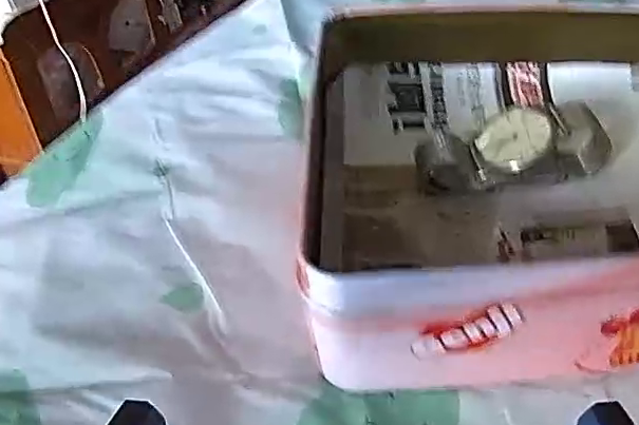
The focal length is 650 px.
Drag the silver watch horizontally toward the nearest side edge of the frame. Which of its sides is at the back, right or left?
Left.

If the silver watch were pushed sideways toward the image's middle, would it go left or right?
Left.

